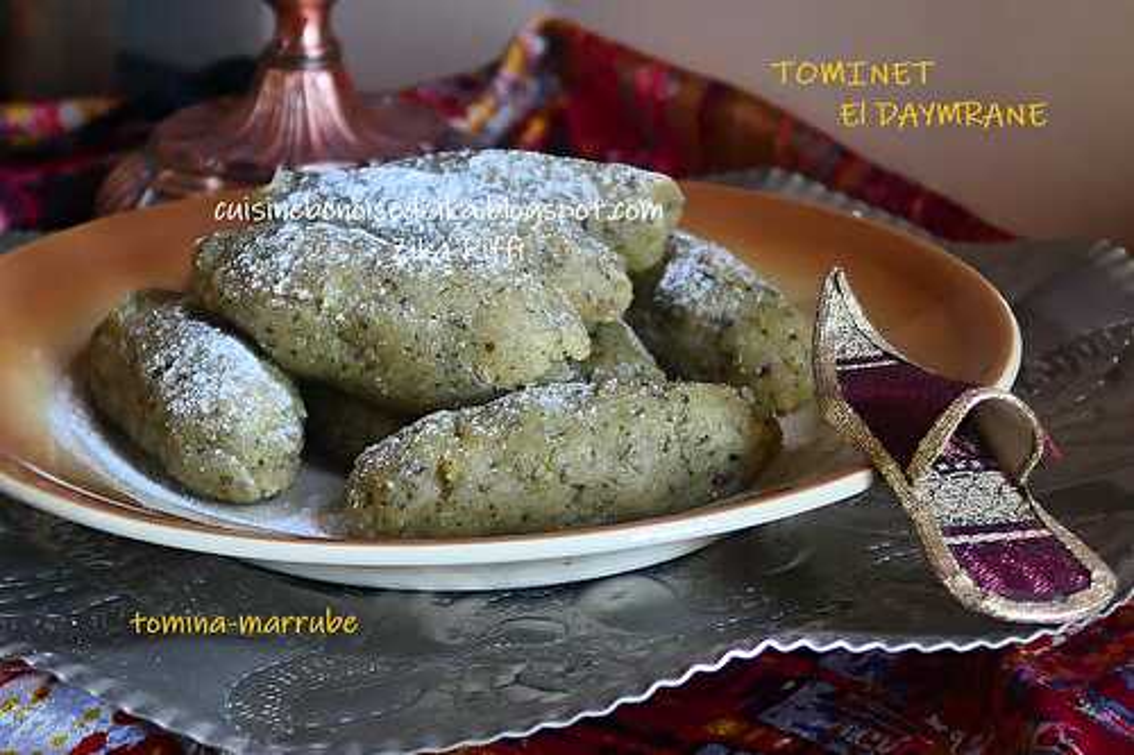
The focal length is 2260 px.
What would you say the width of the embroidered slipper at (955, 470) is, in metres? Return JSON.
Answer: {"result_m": 0.030}
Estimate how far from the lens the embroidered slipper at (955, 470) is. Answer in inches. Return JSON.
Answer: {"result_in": 17.7}
